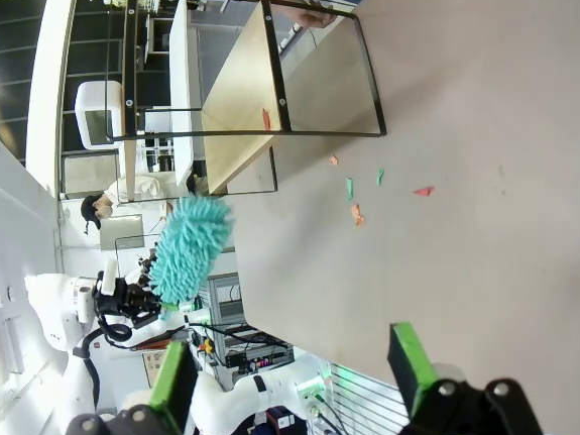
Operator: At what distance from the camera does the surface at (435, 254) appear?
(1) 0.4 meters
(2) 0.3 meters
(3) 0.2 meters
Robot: 1
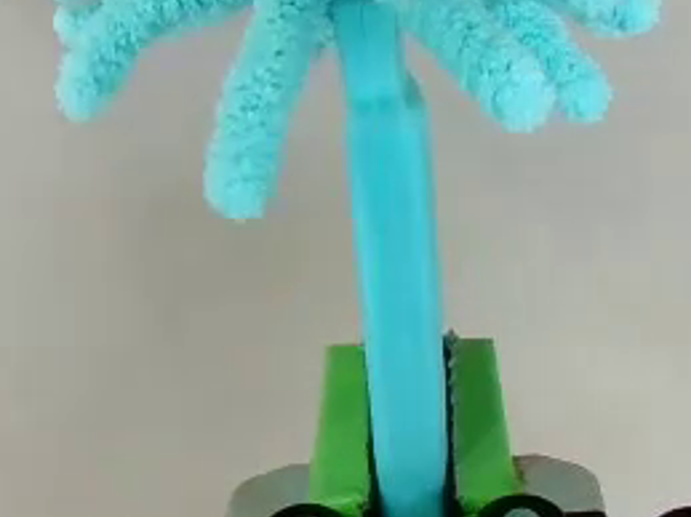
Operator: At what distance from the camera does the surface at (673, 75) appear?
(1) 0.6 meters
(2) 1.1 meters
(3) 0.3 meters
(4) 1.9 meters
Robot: 3
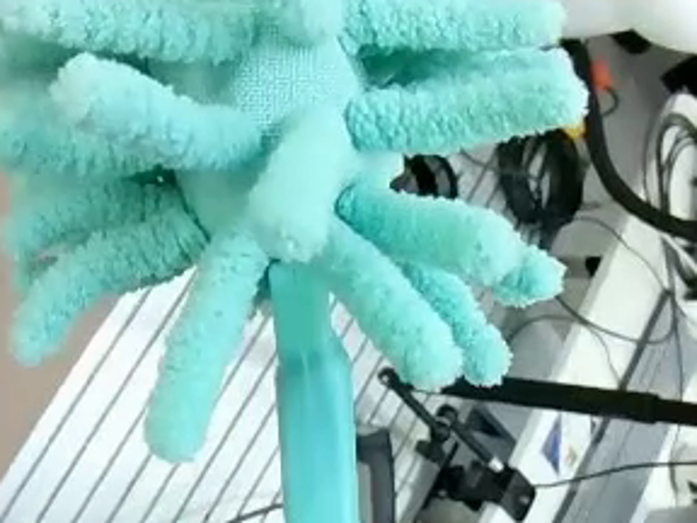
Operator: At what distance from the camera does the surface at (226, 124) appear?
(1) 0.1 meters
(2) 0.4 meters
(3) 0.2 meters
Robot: 1
